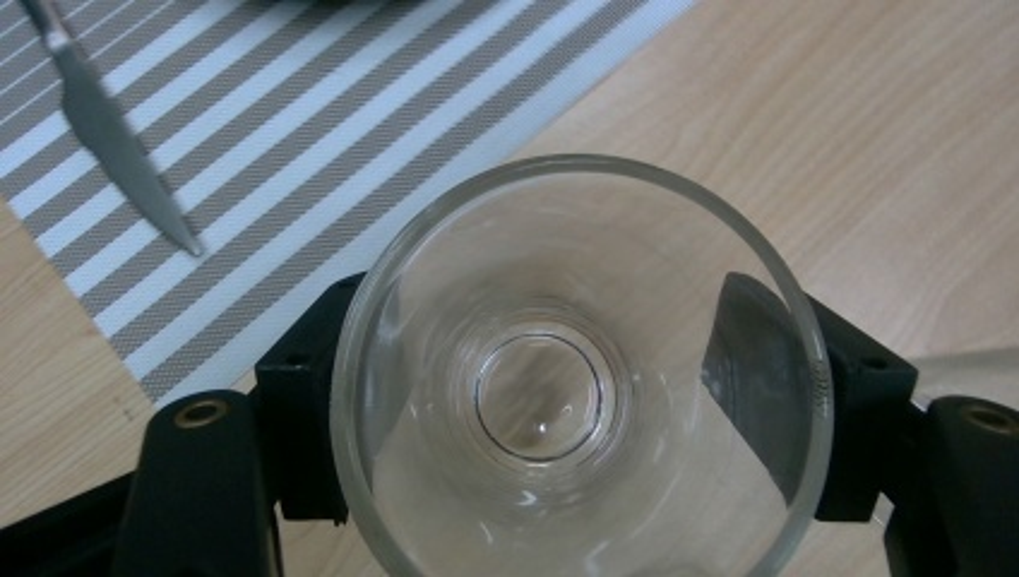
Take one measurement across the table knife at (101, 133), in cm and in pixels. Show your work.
Actual span ≈ 2.2 cm
Endpoints: (83, 144), (126, 118)
Span in pixels = √((126 - 83)² + (144 - 118)²) = 50 px
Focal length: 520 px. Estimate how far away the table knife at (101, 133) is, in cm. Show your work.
Depth = focal length × actual span / span in pixels = 520 × 2.2 / 50 = 22.9 cm
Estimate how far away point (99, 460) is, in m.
0.202
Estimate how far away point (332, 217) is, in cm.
21.7
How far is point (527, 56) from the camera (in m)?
0.227
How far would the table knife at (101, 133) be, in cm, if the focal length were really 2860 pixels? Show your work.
Depth = focal length × actual span / span in pixels = 2860 × 2.2 / 50 = 125.8 cm
